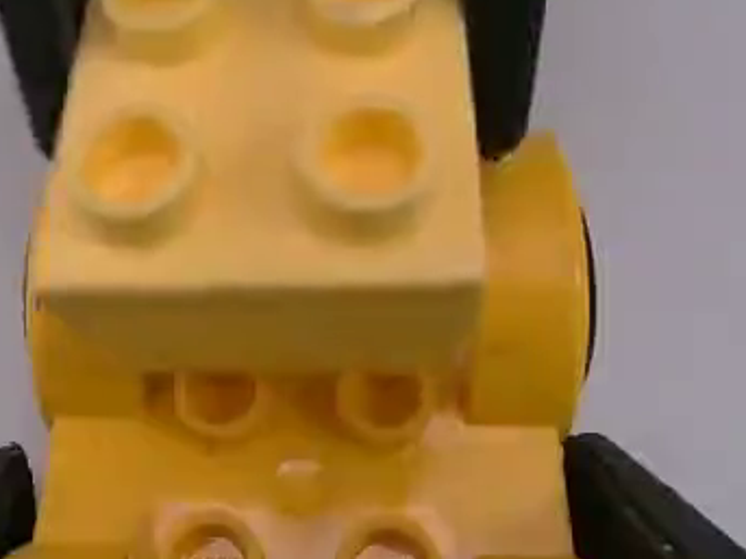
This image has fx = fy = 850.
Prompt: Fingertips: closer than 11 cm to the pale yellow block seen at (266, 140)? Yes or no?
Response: yes

